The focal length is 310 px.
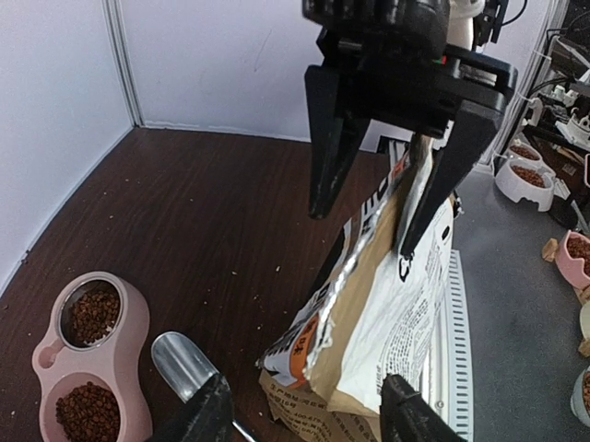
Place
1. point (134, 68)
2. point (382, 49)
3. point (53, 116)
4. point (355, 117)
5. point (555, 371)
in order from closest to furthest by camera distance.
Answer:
1. point (382, 49)
2. point (355, 117)
3. point (555, 371)
4. point (53, 116)
5. point (134, 68)

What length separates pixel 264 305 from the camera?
0.44 metres

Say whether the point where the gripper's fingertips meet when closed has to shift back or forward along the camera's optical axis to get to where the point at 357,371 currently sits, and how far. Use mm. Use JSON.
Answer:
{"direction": "forward", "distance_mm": 52}

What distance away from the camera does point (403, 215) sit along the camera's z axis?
0.508 ft

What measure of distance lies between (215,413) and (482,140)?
0.15 metres

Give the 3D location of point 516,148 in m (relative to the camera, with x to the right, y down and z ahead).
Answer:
(0.598, -0.229, 0.708)

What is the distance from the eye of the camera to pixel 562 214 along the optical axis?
58.7cm

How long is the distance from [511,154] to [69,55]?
1.11 meters

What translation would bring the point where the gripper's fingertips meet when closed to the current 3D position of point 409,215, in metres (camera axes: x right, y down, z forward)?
(0.054, -0.061, 0.061)

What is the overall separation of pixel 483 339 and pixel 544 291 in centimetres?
19.5

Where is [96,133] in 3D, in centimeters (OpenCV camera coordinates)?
(-53.7, -25.3, 65.7)

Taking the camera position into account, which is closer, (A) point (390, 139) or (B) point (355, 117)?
(B) point (355, 117)

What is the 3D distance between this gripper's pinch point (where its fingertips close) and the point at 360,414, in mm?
72

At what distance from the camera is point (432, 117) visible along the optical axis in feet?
0.51

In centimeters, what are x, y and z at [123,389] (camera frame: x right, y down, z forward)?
(-21.9, 19.5, 30.1)

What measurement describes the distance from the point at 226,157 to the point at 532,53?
0.74 metres

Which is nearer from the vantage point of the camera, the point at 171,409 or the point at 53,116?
the point at 171,409

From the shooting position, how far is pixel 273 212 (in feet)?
1.85

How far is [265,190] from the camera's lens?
603 mm

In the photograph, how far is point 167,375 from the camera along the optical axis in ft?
1.01

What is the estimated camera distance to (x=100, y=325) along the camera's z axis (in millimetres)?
376

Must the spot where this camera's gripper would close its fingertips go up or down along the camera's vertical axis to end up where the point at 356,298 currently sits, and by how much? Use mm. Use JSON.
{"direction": "up", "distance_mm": 22}

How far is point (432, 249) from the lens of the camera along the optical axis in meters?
0.21

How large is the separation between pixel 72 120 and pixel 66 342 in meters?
0.53

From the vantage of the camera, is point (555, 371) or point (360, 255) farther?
point (555, 371)

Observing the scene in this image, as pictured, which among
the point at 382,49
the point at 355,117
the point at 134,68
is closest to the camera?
the point at 382,49

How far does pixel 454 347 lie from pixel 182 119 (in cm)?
85.5
